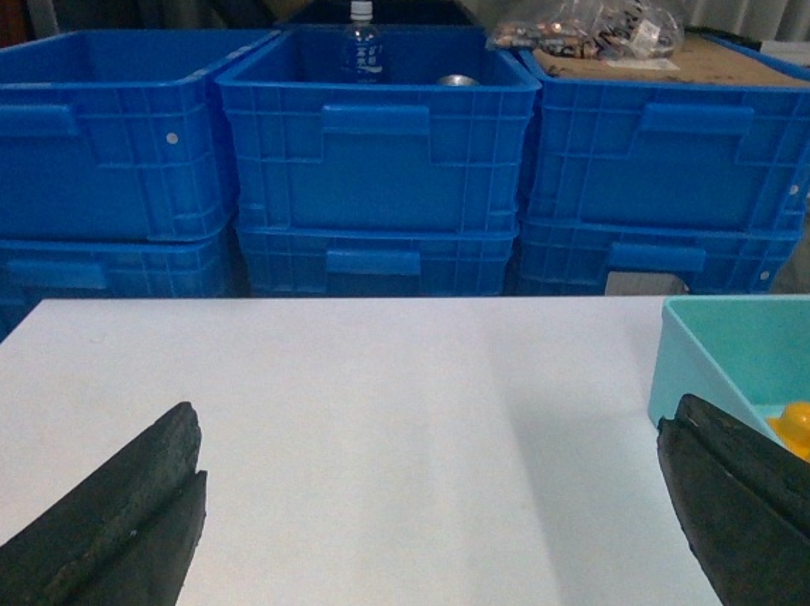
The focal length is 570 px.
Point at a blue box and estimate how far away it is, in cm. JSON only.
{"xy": [400, 154], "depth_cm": 57.5}
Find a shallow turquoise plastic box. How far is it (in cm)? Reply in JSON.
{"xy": [711, 334], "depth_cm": 42.7}
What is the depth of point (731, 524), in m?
0.082
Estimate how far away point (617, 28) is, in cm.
75.7
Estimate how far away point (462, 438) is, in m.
0.431
